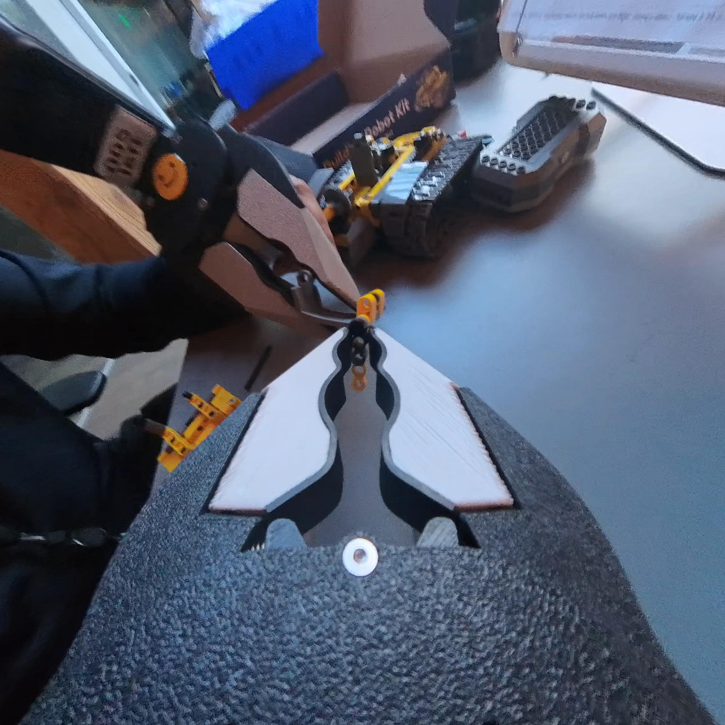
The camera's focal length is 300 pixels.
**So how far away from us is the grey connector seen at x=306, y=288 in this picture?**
Around 16.2 cm

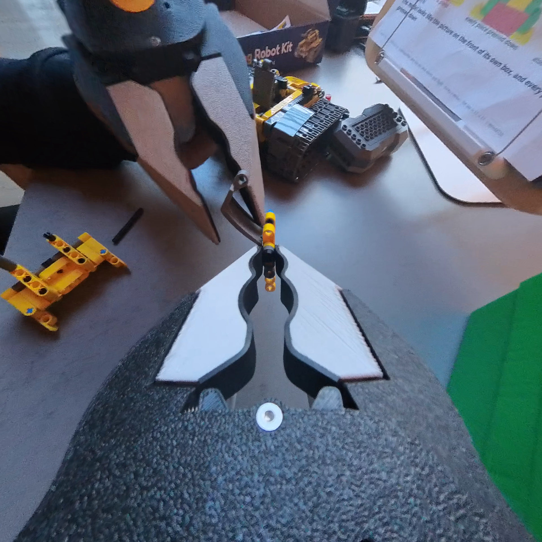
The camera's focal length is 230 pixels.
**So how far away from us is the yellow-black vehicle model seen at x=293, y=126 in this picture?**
Around 22.6 cm

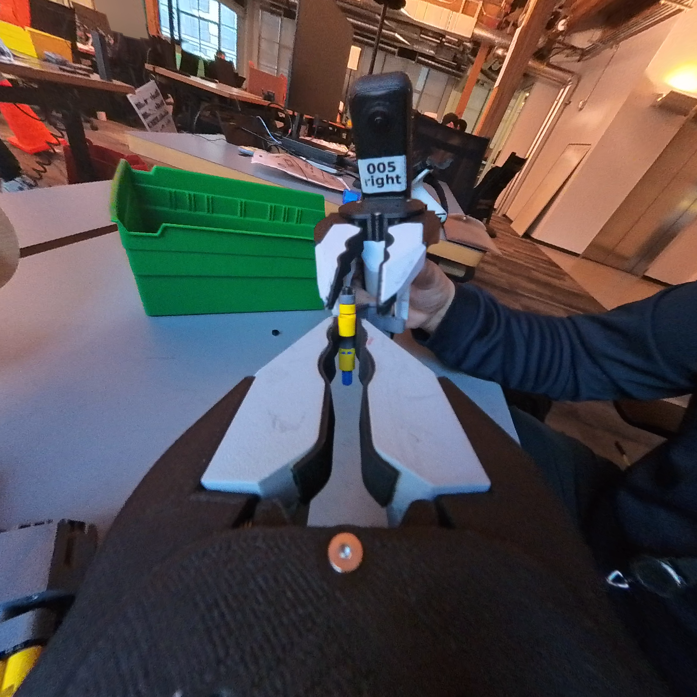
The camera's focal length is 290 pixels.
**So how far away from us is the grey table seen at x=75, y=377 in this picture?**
Around 23.1 cm

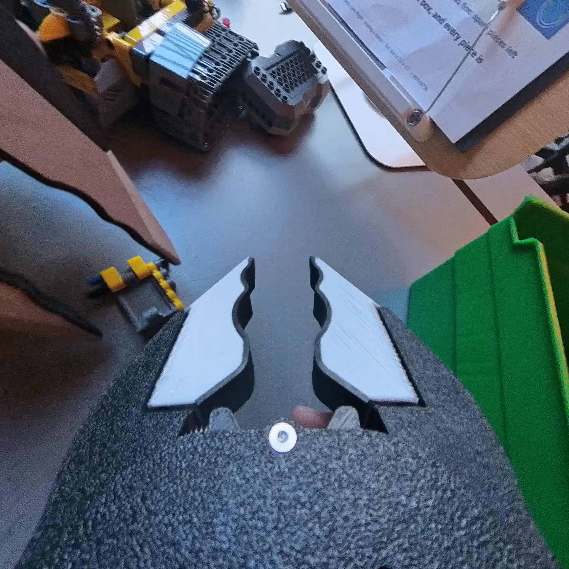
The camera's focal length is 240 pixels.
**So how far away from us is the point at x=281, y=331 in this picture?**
Around 17.3 cm

